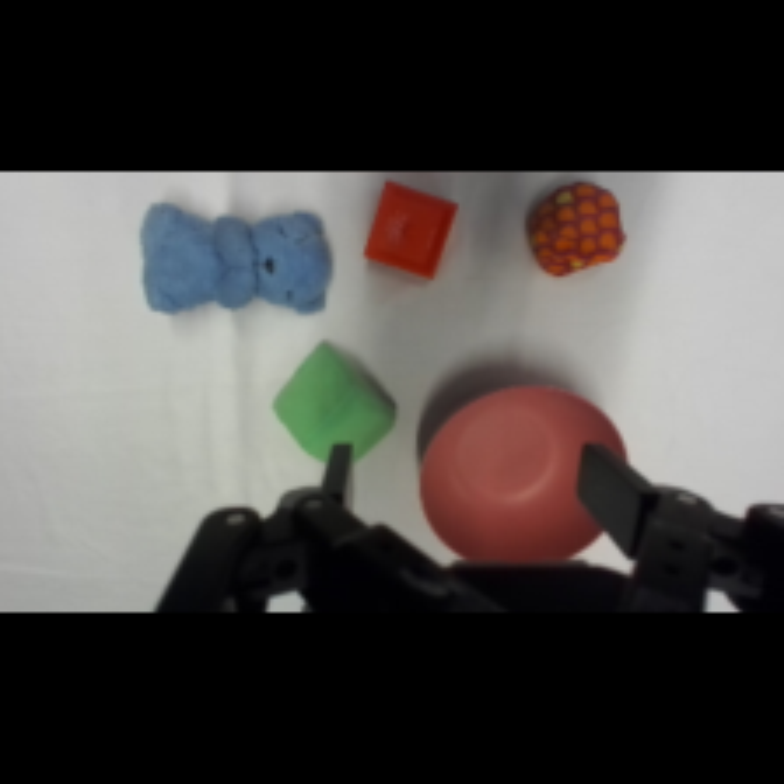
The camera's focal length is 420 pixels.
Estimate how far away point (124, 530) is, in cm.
44.4
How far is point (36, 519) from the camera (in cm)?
44.0
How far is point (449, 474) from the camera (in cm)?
40.4
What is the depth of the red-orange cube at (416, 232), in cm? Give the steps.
Physical size ≈ 5.2 cm
Edges: (376, 219), (442, 241)
Size in the image = √((442 − 376)² + (241 − 219)²) = 70 px
Depth = focal length × physical size / size in the image = 420 × 5.2 / 70 = 31.2 cm
